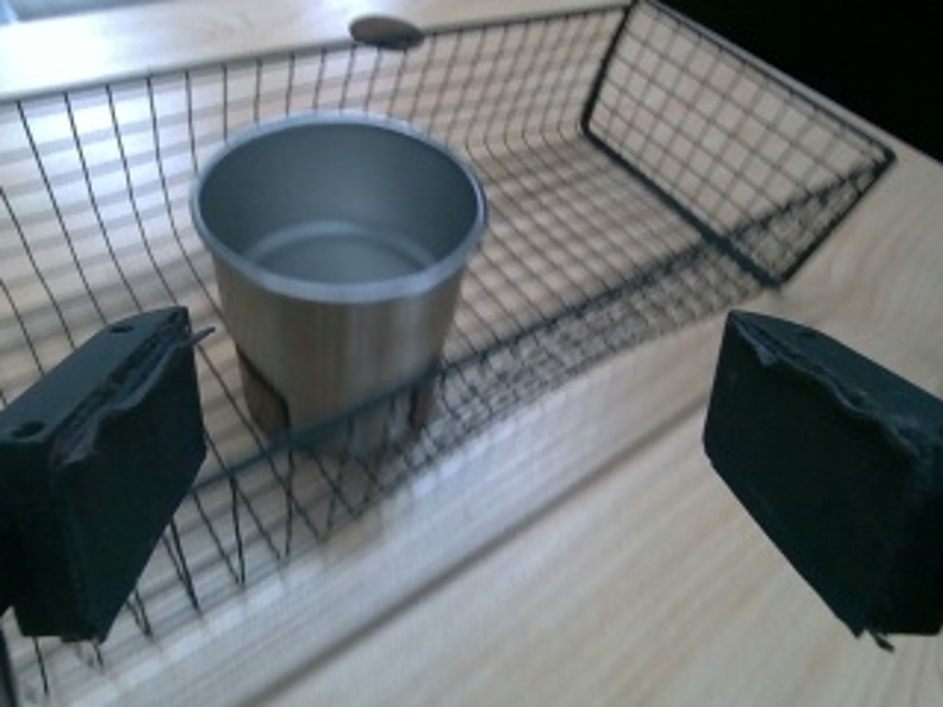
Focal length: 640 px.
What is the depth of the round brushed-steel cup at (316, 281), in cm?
20.0
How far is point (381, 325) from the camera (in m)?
0.160
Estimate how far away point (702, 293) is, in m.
0.301
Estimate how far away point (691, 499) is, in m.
0.231
